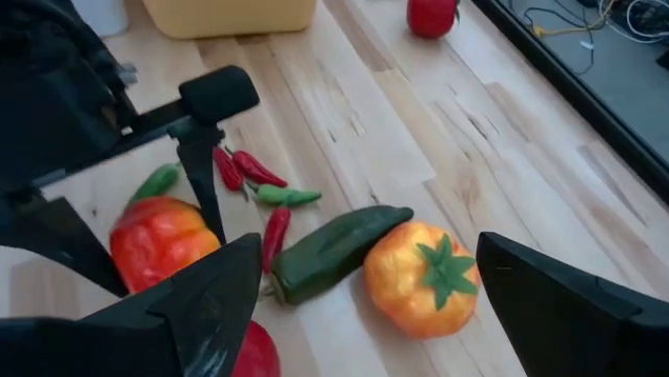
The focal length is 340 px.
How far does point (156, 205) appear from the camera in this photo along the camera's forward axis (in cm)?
22.0

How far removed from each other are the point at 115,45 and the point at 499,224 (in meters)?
0.44

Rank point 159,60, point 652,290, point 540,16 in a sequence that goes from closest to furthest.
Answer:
point 652,290 → point 159,60 → point 540,16

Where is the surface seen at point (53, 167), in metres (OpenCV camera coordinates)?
(-0.113, -0.008, 0.138)

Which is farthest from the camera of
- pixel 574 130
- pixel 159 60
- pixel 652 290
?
pixel 574 130

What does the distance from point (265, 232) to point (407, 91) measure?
0.23 metres

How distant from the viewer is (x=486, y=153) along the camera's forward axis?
0.36 meters

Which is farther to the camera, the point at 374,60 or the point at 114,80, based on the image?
the point at 374,60

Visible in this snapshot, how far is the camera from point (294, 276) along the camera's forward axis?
0.24 metres

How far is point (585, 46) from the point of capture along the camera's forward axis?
6.883 feet

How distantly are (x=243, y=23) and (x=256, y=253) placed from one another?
363 millimetres

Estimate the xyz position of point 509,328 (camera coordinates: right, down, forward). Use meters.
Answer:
(0.046, 0.037, 0.088)

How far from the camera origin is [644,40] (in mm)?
2220

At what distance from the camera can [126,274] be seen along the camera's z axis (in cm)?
19.4

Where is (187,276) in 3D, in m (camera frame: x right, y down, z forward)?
(-0.032, 0.019, 0.075)

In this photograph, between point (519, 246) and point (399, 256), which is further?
point (399, 256)

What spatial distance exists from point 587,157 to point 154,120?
17.03 inches

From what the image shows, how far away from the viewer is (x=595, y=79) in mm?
1942

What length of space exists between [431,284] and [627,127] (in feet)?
1.15

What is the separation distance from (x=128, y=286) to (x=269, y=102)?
0.23 meters

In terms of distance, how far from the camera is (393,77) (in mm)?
403

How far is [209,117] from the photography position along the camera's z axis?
194 millimetres

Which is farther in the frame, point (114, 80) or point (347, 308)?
point (347, 308)
